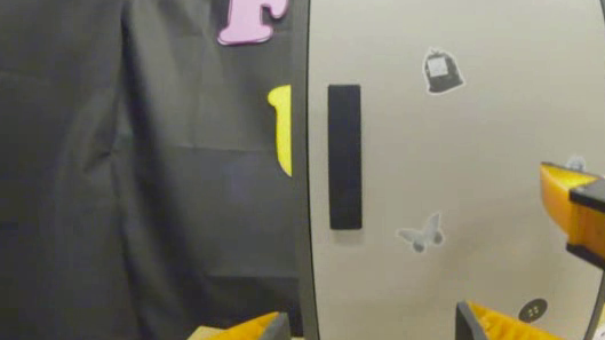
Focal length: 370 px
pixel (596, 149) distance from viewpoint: 0.308 m
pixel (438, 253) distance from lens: 0.345 m
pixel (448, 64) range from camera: 0.320 m
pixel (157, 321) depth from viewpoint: 0.969 m
